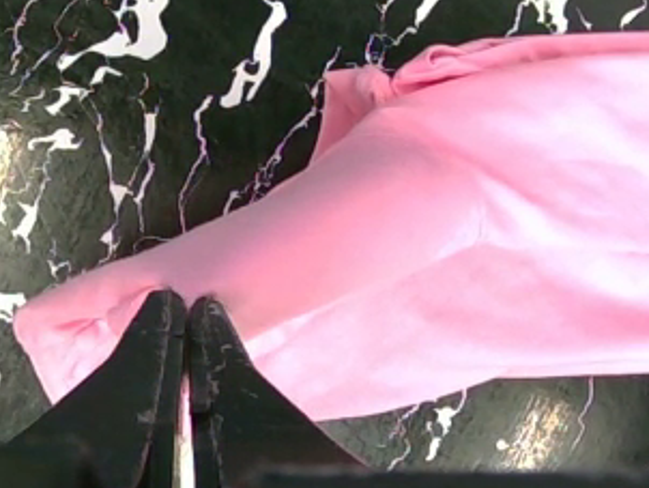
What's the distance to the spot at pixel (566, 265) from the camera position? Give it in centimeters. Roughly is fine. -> 36
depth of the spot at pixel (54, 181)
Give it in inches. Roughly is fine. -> 14
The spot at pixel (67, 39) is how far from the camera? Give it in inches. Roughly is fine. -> 14
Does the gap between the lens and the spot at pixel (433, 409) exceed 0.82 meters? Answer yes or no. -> no
